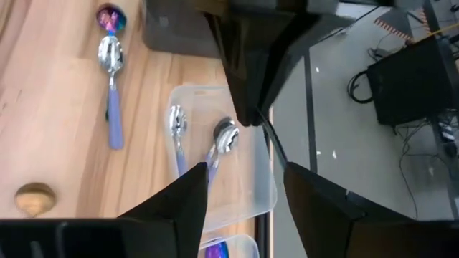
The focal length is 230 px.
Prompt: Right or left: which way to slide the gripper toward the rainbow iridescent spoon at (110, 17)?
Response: left

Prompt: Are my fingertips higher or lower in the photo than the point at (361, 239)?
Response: higher

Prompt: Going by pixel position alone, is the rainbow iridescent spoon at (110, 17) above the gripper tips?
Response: yes

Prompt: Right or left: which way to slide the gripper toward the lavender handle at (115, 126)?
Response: left

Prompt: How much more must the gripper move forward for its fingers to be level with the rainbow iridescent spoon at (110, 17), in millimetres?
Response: 308

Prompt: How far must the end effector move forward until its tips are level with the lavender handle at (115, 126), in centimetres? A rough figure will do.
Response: 22

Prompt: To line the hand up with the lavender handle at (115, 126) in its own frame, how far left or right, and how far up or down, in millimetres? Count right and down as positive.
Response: [-174, 57]

